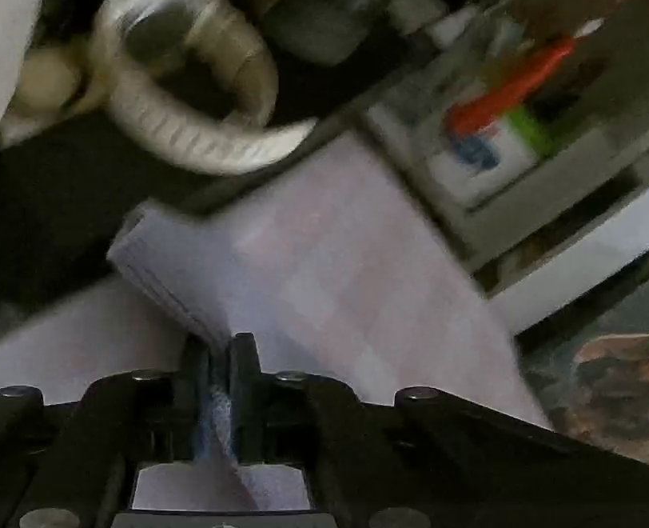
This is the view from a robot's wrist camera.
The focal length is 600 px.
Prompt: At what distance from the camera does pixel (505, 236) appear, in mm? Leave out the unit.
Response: 505

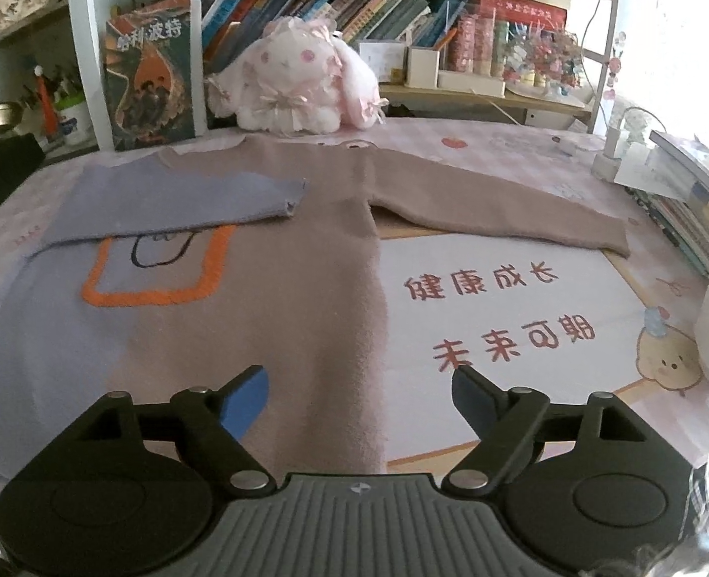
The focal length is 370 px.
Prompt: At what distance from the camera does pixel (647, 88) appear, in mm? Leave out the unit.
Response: 599

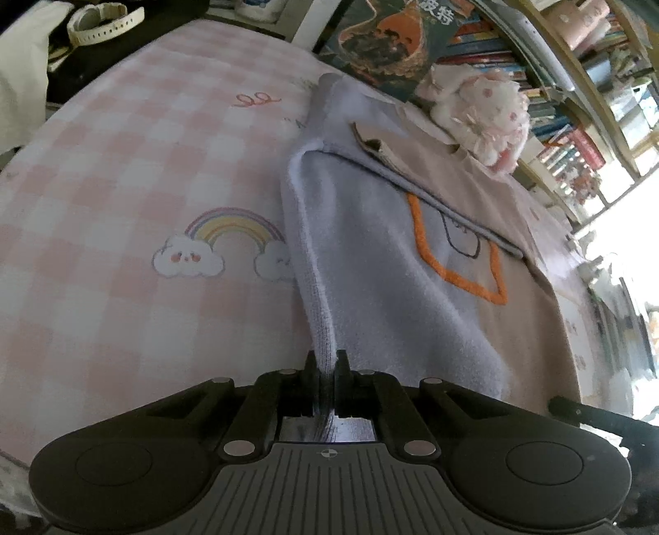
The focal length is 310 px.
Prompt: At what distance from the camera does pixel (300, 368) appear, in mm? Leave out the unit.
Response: 168

